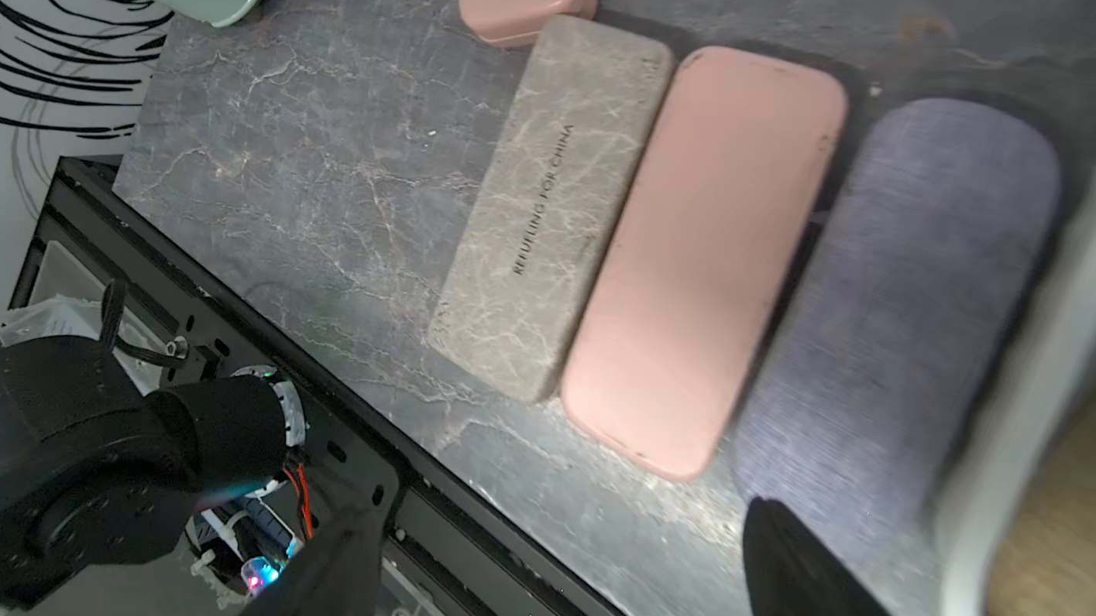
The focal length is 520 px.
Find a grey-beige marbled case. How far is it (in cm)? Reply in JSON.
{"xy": [555, 203], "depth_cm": 23.1}
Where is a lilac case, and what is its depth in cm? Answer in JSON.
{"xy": [893, 292], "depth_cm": 17.4}
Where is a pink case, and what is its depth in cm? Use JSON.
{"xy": [705, 259], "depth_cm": 20.8}
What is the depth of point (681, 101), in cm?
21.8
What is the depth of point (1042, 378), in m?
0.133
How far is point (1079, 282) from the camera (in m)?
0.132
